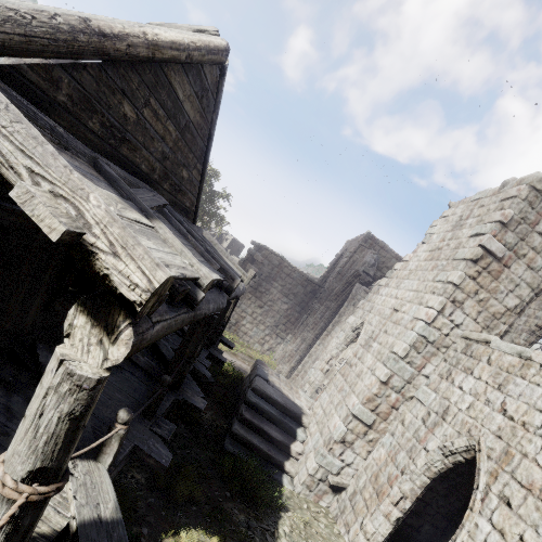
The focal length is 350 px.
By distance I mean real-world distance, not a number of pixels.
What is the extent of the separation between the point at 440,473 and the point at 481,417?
1.55 meters

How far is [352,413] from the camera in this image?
9313mm

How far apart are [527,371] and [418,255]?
6.81m

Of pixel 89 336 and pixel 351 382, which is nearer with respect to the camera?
pixel 89 336

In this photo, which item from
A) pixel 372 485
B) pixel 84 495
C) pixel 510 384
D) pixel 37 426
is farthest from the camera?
pixel 372 485

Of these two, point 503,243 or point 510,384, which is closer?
point 510,384

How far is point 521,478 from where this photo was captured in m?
5.41

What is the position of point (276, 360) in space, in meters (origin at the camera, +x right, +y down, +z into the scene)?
(0.40, 5.93, 22.25)

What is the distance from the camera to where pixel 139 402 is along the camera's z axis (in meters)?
5.94

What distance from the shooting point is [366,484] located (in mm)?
8645

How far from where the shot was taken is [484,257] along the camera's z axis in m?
9.42

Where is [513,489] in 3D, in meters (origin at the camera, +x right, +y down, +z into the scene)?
(4.07, 3.67, 5.41)

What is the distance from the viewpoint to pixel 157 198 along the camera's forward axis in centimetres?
631

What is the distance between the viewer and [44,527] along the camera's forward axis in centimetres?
312

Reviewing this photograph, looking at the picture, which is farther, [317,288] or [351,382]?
[317,288]

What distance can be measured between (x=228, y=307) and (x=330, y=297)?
34.8 feet

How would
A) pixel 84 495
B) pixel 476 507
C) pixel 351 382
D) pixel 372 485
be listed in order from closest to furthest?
1. pixel 84 495
2. pixel 476 507
3. pixel 372 485
4. pixel 351 382

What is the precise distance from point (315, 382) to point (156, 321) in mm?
11996

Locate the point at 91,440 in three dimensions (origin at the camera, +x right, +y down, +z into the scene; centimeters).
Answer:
(-232, 220, 436)

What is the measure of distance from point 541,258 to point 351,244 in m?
15.7

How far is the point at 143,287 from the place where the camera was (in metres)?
2.59

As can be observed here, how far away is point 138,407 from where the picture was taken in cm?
580

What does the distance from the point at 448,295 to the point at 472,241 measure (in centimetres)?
195
